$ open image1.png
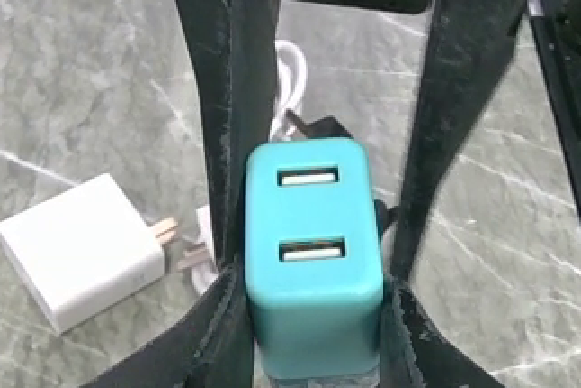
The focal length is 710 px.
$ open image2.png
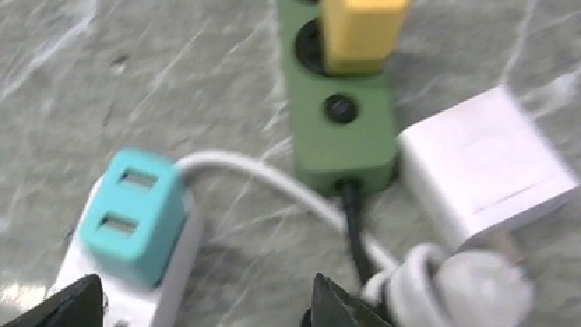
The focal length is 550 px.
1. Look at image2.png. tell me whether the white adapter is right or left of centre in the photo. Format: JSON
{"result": "right"}
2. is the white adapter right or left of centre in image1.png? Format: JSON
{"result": "left"}
